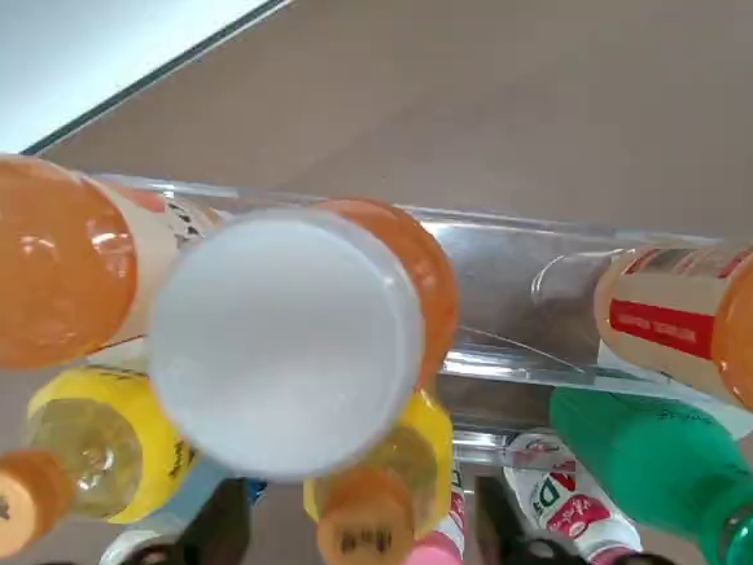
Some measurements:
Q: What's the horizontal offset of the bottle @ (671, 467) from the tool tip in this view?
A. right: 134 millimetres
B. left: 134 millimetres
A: A. right: 134 millimetres
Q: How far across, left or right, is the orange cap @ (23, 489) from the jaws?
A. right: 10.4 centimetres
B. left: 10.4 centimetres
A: B. left: 10.4 centimetres
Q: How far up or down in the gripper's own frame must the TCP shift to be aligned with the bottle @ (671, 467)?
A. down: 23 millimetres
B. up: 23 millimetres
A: A. down: 23 millimetres
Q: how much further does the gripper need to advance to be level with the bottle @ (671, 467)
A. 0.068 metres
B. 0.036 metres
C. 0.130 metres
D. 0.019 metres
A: A. 0.068 metres
